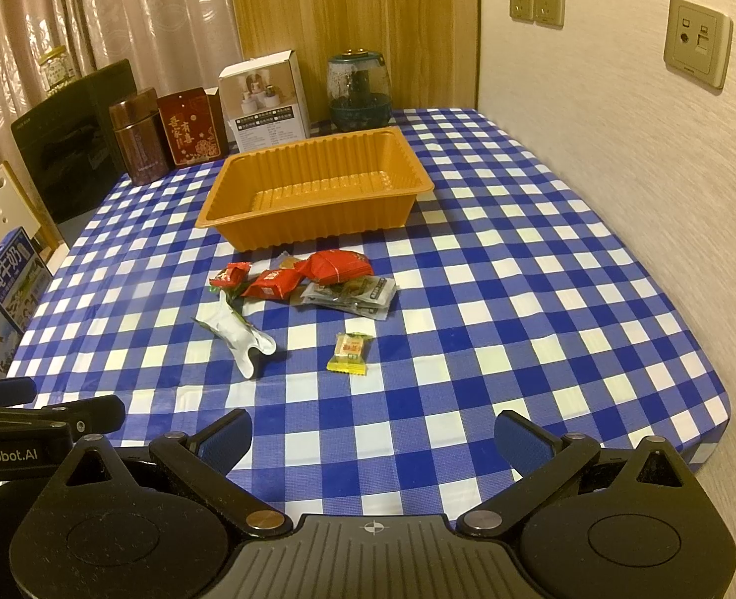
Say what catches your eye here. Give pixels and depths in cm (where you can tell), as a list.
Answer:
- clear packet (350, 294)
- small yellow candy (350, 353): 30.9 cm
- milk carton (13, 283)
- empty orange plastic tray (215, 213): 42.3 cm
- larger red packet (337, 265): 32.6 cm

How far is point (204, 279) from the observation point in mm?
418

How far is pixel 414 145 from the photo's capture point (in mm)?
627

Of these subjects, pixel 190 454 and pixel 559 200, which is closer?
pixel 190 454

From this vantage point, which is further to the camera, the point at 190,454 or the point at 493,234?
the point at 493,234

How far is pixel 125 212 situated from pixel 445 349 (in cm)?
62.7

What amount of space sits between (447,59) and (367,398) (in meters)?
0.752

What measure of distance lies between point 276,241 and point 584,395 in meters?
0.370

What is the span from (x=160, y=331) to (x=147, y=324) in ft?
0.090

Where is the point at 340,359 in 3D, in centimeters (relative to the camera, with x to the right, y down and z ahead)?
(-2.3, 5.0, 30.9)

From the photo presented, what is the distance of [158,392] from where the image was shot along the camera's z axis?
30.7 cm

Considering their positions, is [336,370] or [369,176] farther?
[369,176]

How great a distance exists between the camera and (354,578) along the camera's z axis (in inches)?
1.63

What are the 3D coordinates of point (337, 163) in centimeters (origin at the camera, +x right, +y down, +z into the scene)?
(-4.7, -21.0, 54.5)

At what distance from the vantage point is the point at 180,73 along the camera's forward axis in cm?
125.5

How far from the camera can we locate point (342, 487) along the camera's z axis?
0.238 metres

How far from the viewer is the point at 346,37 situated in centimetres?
62.8

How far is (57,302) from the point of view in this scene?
16.49 inches
